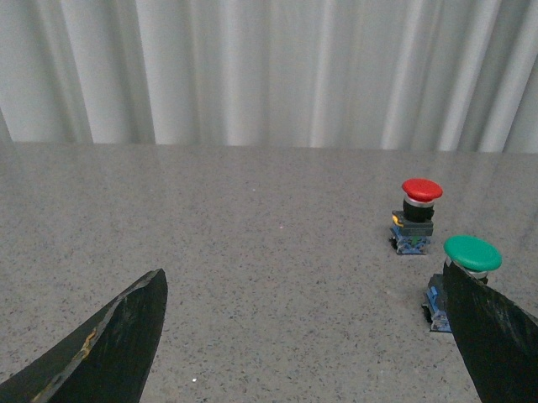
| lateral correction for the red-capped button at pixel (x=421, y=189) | right |
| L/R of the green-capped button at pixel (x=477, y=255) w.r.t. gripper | right |
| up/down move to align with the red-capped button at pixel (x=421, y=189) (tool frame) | 8 centimeters down |
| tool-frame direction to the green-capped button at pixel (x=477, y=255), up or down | down |
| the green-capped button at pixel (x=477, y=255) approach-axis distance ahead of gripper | 11 centimeters |
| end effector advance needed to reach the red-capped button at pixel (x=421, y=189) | 22 centimeters |
